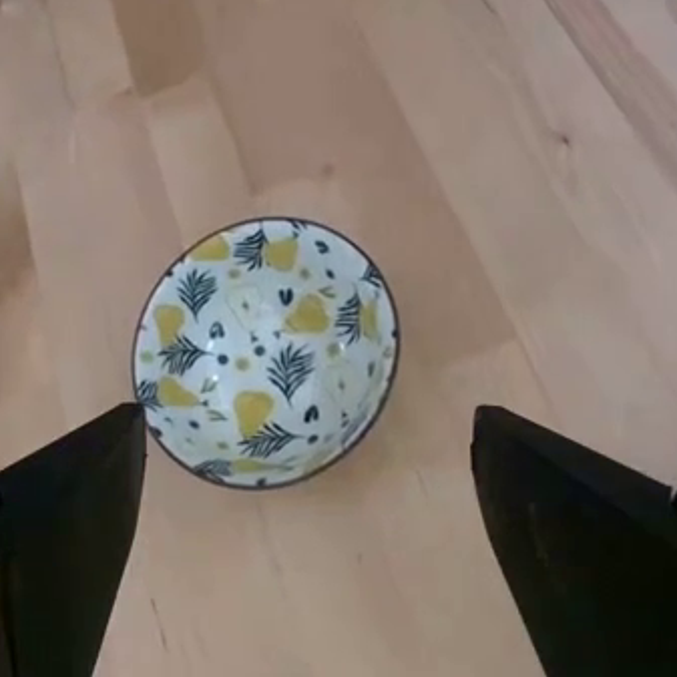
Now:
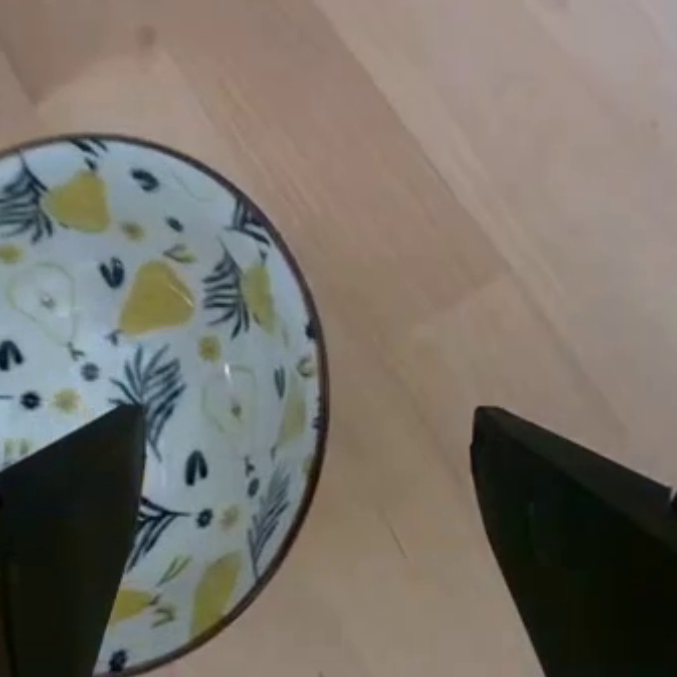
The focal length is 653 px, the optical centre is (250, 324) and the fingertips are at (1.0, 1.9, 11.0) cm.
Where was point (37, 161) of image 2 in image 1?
[267, 227]
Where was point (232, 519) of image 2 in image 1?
[328, 439]
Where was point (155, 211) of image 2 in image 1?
[321, 265]
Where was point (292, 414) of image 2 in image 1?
[373, 383]
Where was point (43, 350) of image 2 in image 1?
[236, 332]
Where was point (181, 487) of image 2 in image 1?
[301, 423]
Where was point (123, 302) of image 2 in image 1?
[288, 314]
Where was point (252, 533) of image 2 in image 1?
[341, 439]
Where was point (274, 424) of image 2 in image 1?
[362, 392]
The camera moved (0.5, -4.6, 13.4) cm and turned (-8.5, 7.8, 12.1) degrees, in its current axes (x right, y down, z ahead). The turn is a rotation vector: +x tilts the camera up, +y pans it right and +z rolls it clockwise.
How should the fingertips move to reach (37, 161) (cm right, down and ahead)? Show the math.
Same point in image 1: (267, 227)
Lens distortion: small
Corrected for the turn = (267, 227) rotated by (8.5, -7.8, -12.1) degrees = (145, 132)
Disparity in x = 145 - 37 = 108 px
Pixels from centre = 145 - 250 = -105 px
Depth = (focal length × move right - pixels from centre × move ahead) / disparity = (653 × 0.5 - (-105) × 13.4) / 108 = (326.5 - (-1407)) / 108 = 1733.5 / 108 = 16.1 cm
Right of the camera = (x - centre x) × depth / focal length = (37 - 250) × 16.1 / 653 = -5.3 cm
Down from the camera = (y - centre y) × depth / focal length = (161 - 324) × 16.1 / 653 = -4.0 cm
From the fingertips = (right, down, depth) - fingertips = (-5.3, -4.0, 16.1) - (1.0, 1.9, 11.0) = (-6.3, -5.9, 5.1) cm
Between the fingers? no
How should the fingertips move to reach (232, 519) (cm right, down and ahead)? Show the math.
Same point in image 1: (328, 439)
Lens distortion: small
Corrected for the turn = (328, 439) rotated by (8.5, -7.8, -12.1) degrees = (251, 332)
Disparity in y = 332 - 519 = -187 px
Pixels from centre = 332 - 324 = 8 px
Depth = (focal length × move down - pixels from centre × move ahead) / disparity = (653 × (-4.6) - 8 × 13.4) / (-187) = (-3003.8 - 107.2) / (-187) = -3111 / (-187) = 16.6 cm
Right of the camera = (x - centre x) × depth / focal length = (232 - 250) × 16.6 / 653 = -0.5 cm
Down from the camera = (y - centre y) × depth / focal length = (519 - 324) × 16.6 / 653 = 5.0 cm
From the fingertips = (right, down, depth) - fingertips = (-0.5, 5.0, 16.6) - (1.0, 1.9, 11.0) = (-1.5, 3.1, 5.6) cm
Between the fingers? no
